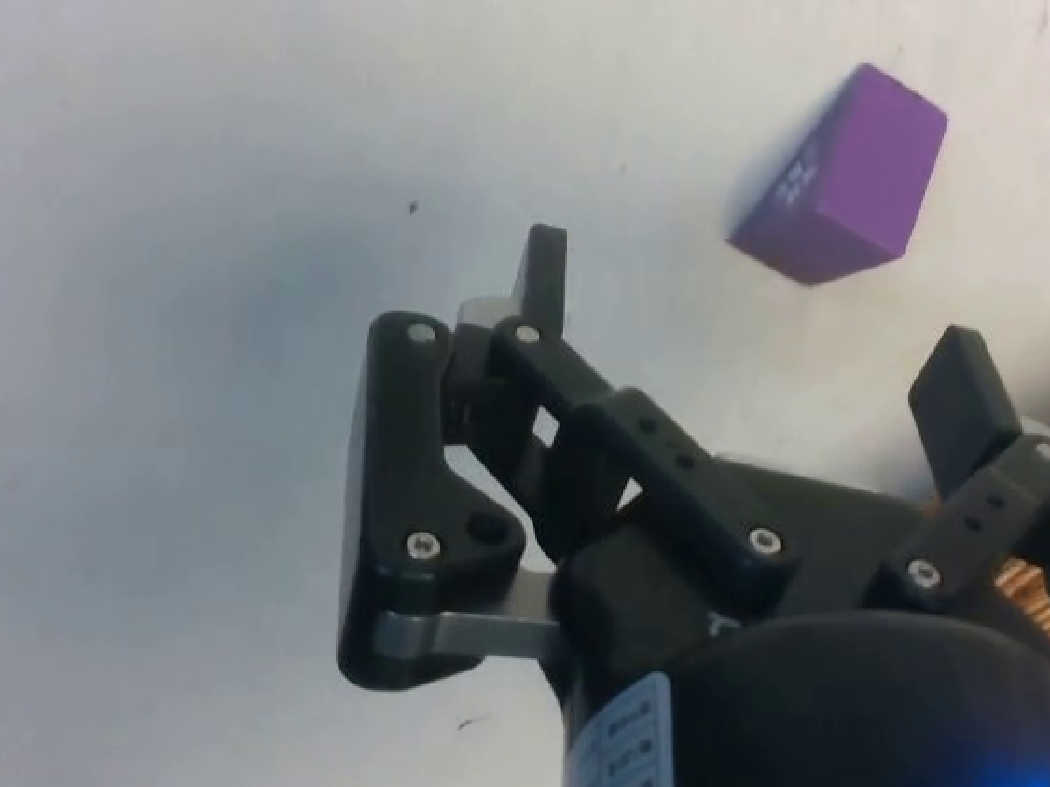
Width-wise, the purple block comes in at 1.4 in.
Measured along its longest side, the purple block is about 2.2 in.
